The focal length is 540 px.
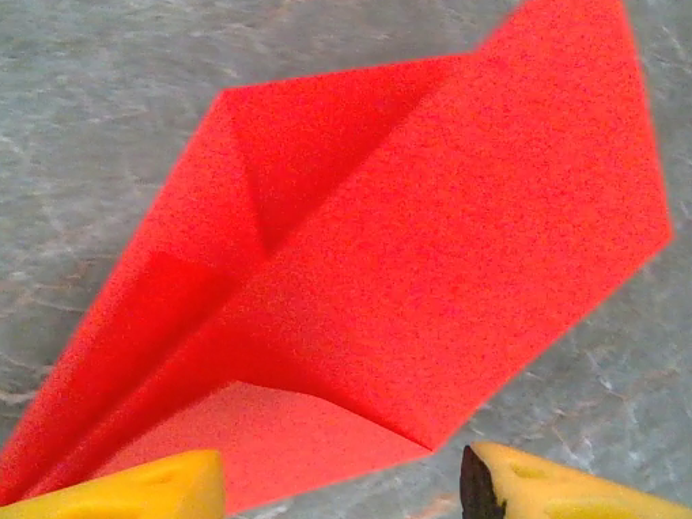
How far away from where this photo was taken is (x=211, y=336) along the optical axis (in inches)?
5.28

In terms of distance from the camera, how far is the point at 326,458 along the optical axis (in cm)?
15.1

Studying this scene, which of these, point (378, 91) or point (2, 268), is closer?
point (2, 268)

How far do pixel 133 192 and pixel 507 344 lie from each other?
11.6 cm

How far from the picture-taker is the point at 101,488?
7.4 cm

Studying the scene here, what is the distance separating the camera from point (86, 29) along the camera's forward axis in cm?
13.2

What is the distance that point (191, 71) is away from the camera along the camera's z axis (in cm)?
14.2

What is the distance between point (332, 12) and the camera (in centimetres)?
15.9

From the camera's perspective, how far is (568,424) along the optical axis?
192 mm

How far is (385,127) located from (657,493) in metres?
0.180

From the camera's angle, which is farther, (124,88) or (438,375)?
(438,375)

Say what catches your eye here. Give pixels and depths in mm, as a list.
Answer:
- paper (422,260): 146 mm

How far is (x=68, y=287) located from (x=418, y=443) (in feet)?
0.358

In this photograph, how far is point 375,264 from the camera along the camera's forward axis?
0.143 metres

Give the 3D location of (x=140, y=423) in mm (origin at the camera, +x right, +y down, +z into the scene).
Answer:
(-51, 40, 129)

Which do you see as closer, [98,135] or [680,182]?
[98,135]

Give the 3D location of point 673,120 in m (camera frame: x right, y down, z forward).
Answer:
(0.131, -0.056, 0.217)

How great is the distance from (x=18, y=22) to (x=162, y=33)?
0.108 feet
